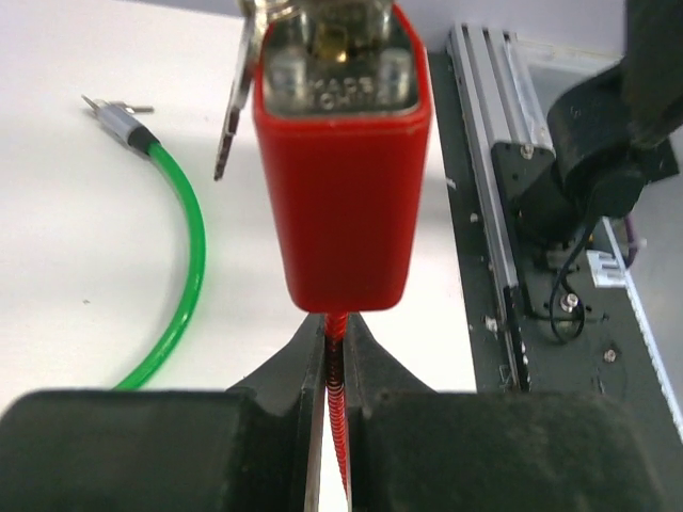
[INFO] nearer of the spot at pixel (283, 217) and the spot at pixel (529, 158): the spot at pixel (283, 217)
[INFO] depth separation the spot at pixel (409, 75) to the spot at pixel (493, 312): 31.0 centimetres
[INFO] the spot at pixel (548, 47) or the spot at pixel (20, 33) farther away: the spot at pixel (548, 47)
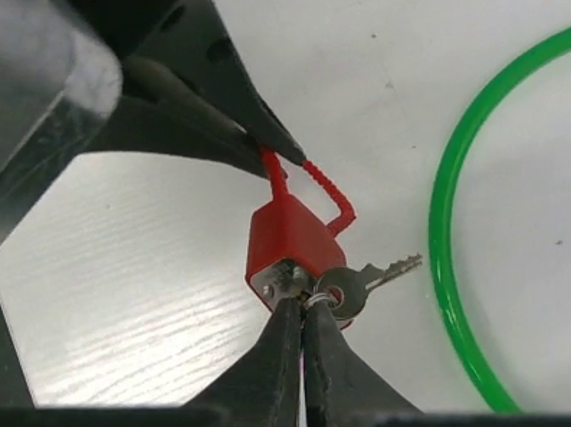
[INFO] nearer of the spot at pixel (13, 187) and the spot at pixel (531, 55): the spot at pixel (13, 187)
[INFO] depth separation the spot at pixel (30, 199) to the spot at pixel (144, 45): 4.8 centimetres
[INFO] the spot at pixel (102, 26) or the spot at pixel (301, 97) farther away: the spot at pixel (301, 97)
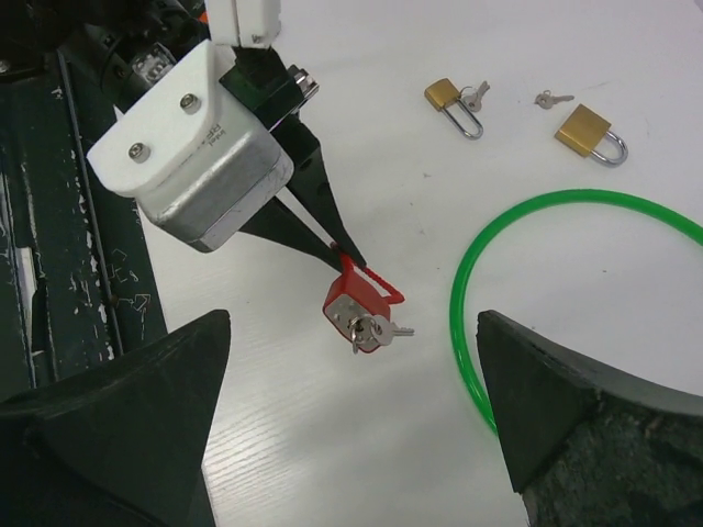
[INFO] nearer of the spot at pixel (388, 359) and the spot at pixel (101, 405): the spot at pixel (101, 405)
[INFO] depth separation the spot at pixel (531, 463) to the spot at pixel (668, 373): 26.4 centimetres
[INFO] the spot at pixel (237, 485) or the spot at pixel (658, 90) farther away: the spot at pixel (658, 90)
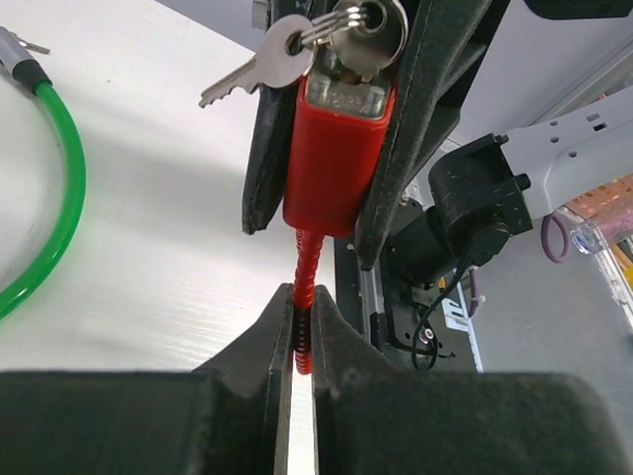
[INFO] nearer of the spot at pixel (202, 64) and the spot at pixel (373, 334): the spot at pixel (373, 334)
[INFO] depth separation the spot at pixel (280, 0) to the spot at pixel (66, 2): 31.6 centimetres
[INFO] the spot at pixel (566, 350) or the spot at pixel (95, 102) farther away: the spot at pixel (566, 350)
